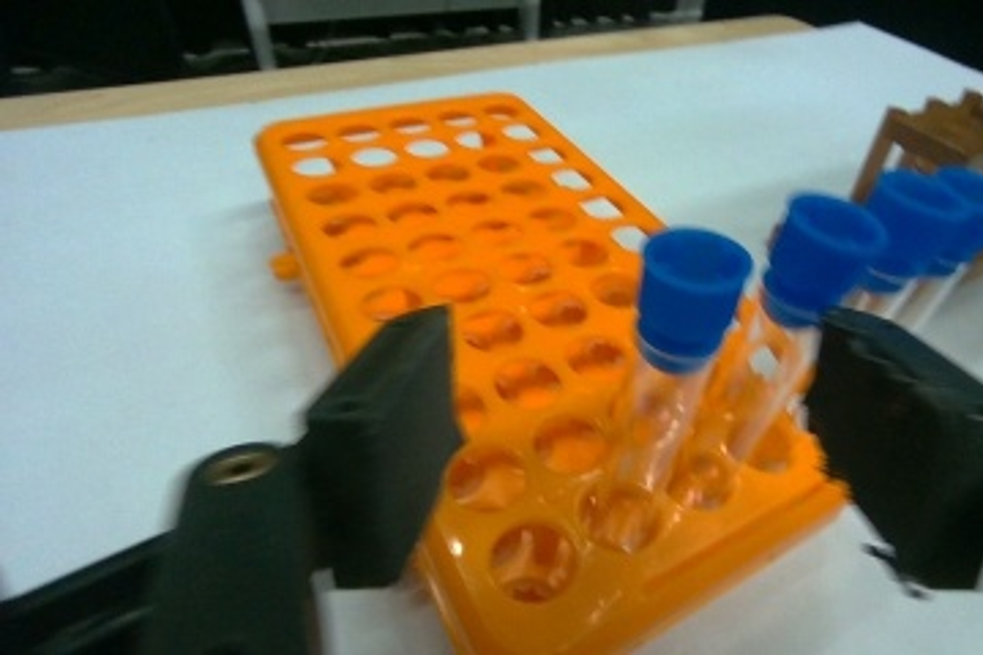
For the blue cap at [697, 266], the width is 1.4 centimeters.
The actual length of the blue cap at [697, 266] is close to 2.2 centimeters.
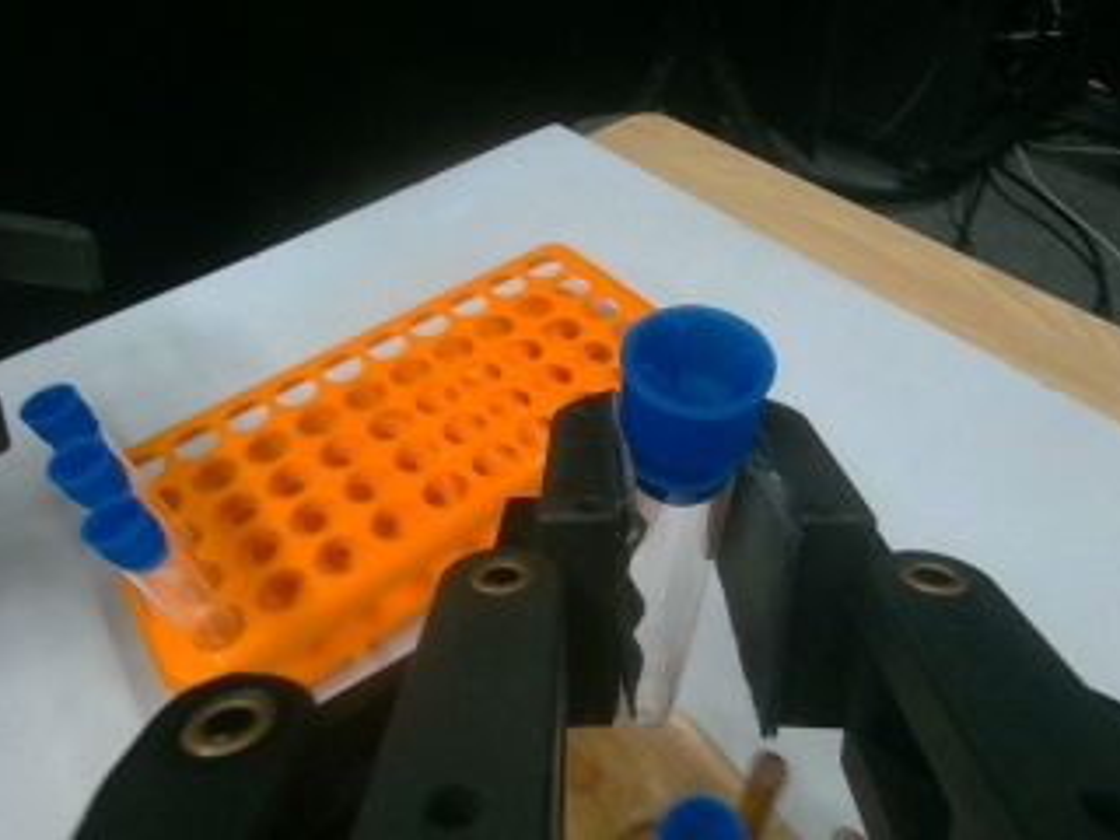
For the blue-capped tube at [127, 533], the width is 1.6 centimeters.
